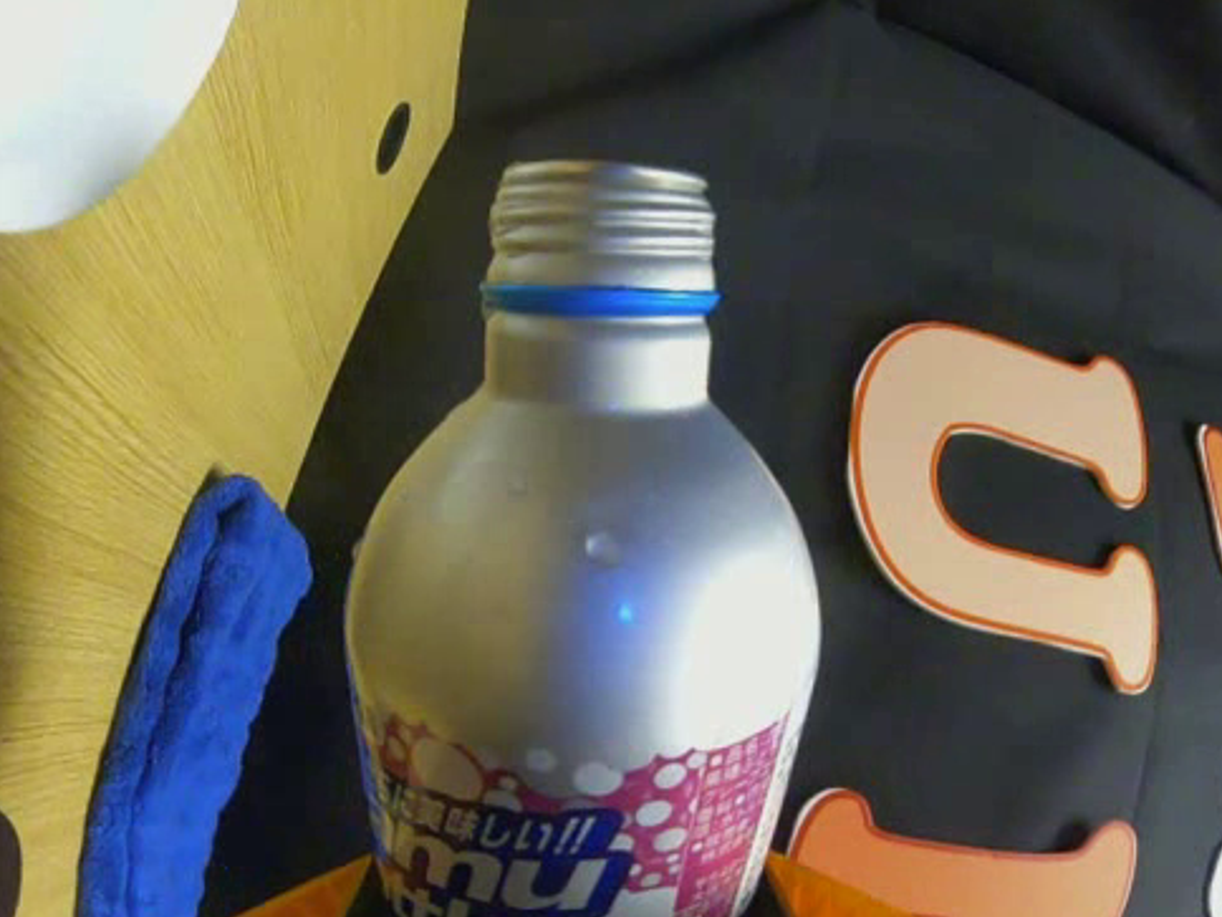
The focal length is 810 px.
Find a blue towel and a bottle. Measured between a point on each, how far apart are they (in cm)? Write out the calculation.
Blue towel: pixel (238, 567), depth ≈ 31.8 cm
Bottle: pixel (587, 579), depth ≈ 8.0 cm
Difference in the image plane ≈ 13.6 cm
Depth difference = 31.8 - 8.0 = 23.8 cm
Straight-line distance = √(difference in the image plane² + depth difference²) = √(13.6² + 23.8²) = 27.4 cm
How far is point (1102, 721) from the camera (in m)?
0.453
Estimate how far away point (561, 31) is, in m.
0.511
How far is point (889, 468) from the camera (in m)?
0.493
